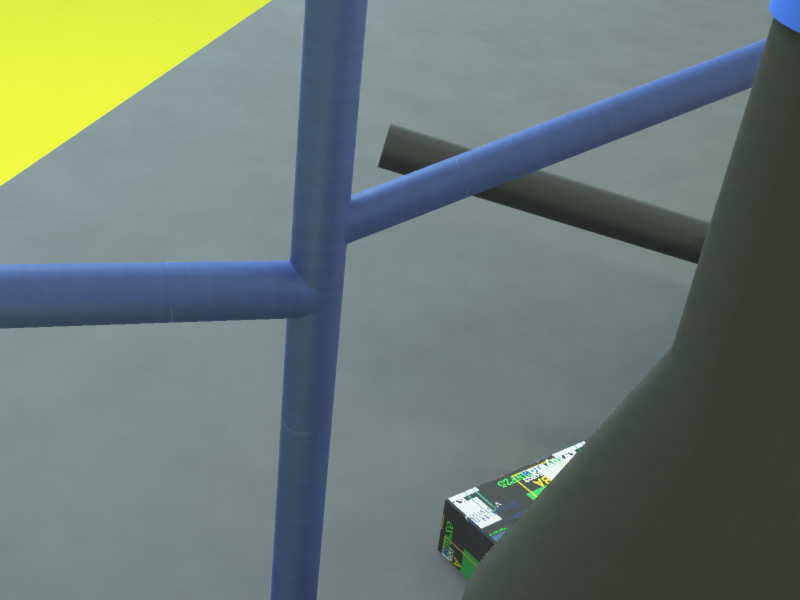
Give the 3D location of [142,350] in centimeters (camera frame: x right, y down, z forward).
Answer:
(-13.1, 2.6, 57.0)

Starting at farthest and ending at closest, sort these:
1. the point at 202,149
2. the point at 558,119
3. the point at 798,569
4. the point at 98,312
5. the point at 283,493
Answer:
the point at 202,149 → the point at 283,493 → the point at 558,119 → the point at 98,312 → the point at 798,569

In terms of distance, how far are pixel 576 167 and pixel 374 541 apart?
460mm

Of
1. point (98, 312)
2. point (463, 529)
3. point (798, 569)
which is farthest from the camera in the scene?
point (463, 529)

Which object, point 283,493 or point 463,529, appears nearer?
point 283,493

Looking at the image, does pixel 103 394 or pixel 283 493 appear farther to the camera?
pixel 103 394

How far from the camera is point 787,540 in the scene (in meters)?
0.134

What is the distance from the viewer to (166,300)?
21.5cm

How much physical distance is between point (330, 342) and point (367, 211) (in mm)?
30

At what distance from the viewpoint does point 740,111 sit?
3.313 ft

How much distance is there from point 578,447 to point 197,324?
223mm

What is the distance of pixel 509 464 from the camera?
0.517m

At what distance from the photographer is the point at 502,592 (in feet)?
0.535

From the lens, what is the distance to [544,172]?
53.8 cm

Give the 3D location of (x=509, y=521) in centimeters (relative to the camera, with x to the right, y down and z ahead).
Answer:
(4.3, 8.7, 43.9)

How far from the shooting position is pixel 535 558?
15.8 cm

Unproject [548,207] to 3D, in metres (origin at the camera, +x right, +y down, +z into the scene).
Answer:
(0.071, -0.044, 0.535)

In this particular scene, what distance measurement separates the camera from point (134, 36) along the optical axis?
12.474 ft

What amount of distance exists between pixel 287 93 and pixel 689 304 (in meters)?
0.817

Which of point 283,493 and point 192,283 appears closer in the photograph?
point 192,283

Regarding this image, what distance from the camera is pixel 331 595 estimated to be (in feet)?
1.421

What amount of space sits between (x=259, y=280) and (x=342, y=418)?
0.320 metres

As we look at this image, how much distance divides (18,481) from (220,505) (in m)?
0.086
